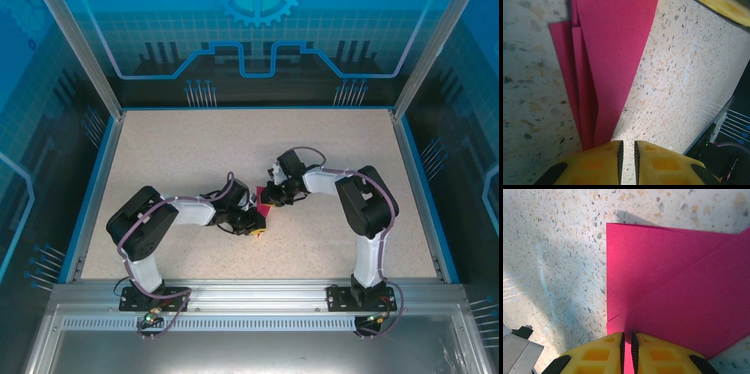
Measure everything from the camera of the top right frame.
[request] Side offset from my fingertips to the folded pink paper near (x=611, y=57) in centimeters?
[reply] 0.8 left
[request] Give me the depth of the folded pink paper near (x=611, y=57). (Unit: centimeters) Leave out the unit.
[reply] 6.6
[request] Tell me the up/down offset of the folded pink paper near (x=611, y=57) relative to the end effector's line of sight in the wrist image. (Unit: centimeters)
[reply] 5.6 up
